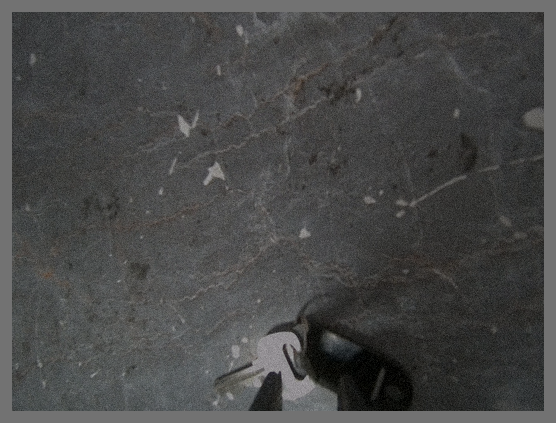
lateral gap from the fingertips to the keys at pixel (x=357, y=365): 1.9 centimetres to the right
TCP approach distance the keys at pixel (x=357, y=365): 0.6 centimetres
